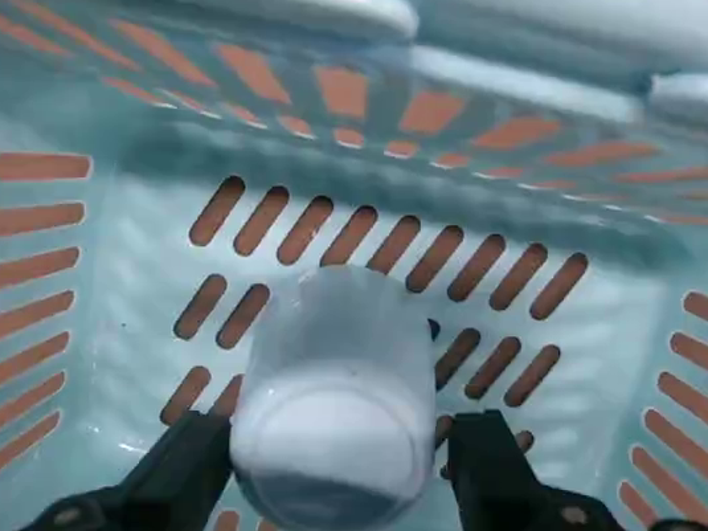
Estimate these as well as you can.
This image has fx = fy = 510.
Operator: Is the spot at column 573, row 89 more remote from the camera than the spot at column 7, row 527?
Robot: nope
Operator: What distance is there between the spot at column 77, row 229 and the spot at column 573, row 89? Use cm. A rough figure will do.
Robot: ~18 cm
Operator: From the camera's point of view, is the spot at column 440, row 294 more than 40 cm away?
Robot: nope
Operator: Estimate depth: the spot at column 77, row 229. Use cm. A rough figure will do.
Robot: ~20 cm
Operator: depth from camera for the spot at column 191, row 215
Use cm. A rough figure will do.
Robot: ~21 cm
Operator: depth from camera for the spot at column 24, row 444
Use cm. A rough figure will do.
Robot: ~19 cm
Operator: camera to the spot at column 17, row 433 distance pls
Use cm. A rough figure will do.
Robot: ~19 cm
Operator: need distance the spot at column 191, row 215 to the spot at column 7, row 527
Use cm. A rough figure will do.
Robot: ~13 cm
